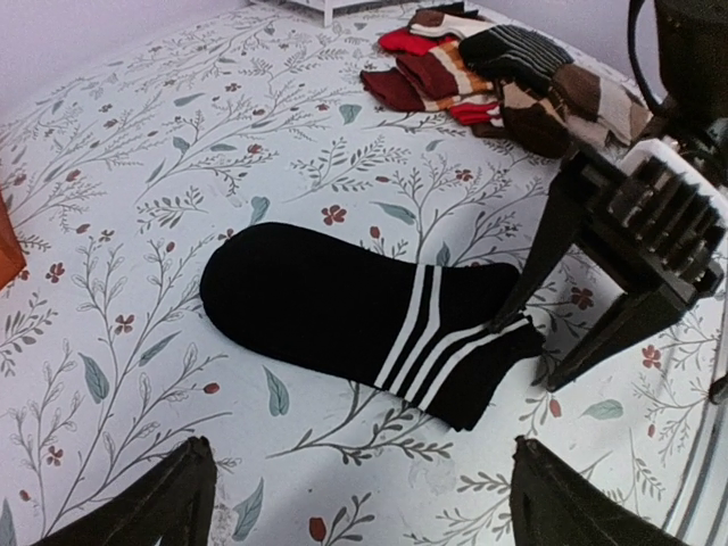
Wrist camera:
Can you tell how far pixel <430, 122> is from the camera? Approx. 31cm.
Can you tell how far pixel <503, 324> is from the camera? Approx. 19cm.
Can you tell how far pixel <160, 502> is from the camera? Approx. 7cm.
